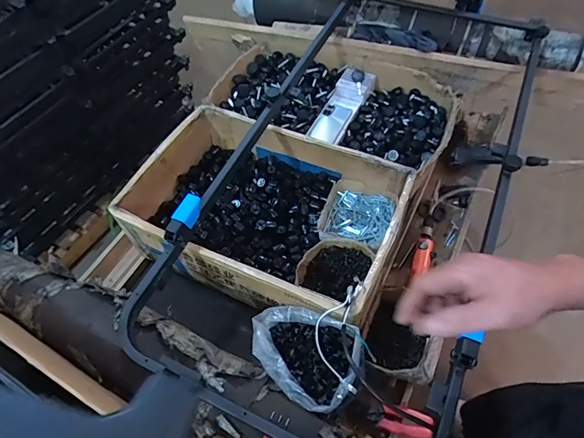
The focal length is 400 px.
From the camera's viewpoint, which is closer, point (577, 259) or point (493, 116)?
point (577, 259)

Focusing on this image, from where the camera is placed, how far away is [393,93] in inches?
43.15

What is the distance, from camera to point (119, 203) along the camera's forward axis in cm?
78.8

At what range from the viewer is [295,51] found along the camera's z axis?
3.760 ft

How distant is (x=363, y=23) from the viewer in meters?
1.109

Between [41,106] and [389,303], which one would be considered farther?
[41,106]

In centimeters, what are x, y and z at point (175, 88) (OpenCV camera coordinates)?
(-57.3, -64.3, 198.8)

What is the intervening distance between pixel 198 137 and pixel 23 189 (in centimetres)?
109.3

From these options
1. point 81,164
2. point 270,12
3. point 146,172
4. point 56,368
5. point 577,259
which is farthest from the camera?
point 81,164

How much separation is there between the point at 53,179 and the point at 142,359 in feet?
4.714

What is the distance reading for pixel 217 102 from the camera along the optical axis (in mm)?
1061

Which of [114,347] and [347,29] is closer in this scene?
[114,347]

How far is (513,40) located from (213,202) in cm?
84.8

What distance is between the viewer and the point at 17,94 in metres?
1.286

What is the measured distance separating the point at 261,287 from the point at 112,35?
1768 mm

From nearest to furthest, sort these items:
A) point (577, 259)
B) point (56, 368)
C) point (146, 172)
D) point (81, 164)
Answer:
point (577, 259) < point (56, 368) < point (146, 172) < point (81, 164)

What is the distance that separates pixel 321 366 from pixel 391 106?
72.8 centimetres

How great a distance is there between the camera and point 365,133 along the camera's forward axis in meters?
1.028

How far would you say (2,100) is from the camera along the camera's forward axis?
49.51 inches

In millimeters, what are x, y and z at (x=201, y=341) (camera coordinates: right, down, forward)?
(-142, 194, 637)

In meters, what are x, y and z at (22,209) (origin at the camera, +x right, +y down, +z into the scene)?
(-1.112, -0.040, 1.665)

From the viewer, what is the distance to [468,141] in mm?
1138

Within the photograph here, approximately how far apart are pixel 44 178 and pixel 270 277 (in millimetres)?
1452
